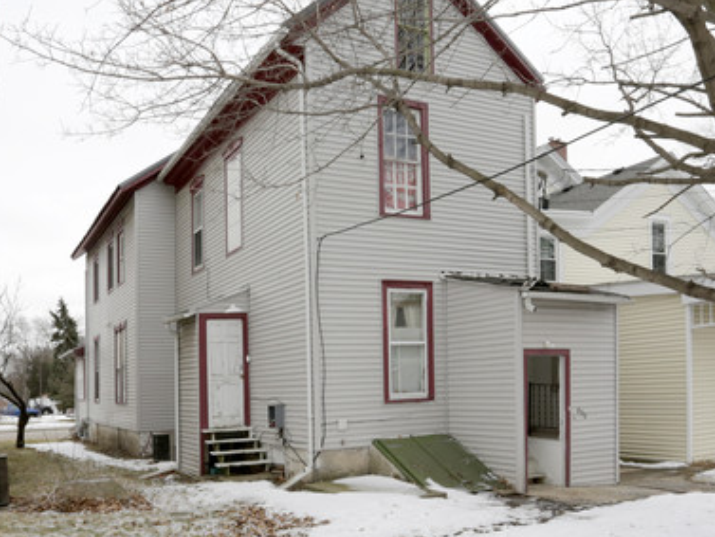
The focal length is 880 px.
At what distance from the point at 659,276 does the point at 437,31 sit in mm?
7210

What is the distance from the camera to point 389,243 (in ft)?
48.2

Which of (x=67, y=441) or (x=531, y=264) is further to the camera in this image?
(x=67, y=441)

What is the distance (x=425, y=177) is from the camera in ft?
49.9

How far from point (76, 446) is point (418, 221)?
631 inches

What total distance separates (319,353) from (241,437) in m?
3.22

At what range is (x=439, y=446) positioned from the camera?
563 inches

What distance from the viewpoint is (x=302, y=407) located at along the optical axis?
14.1 metres

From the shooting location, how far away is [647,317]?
18.9 m

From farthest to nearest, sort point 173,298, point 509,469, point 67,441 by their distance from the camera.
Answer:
point 67,441, point 173,298, point 509,469

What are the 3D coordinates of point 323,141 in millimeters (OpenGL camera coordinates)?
(-555, 2065, -14124)

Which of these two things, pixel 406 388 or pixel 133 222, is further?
pixel 133 222

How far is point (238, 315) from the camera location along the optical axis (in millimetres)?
16461

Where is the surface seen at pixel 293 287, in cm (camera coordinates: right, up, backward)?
(-107, -31, -1447)

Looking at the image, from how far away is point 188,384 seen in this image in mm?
17089

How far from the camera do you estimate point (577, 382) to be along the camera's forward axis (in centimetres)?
1448

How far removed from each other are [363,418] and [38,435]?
2666 centimetres

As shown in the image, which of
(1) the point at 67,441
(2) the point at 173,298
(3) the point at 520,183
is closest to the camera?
(3) the point at 520,183

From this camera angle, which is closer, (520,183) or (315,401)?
(315,401)

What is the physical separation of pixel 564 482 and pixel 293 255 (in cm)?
569

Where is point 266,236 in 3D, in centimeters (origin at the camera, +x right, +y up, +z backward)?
(-164, 58, -1574)

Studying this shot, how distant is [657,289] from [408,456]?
7.66 m

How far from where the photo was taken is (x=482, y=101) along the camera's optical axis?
1586 cm
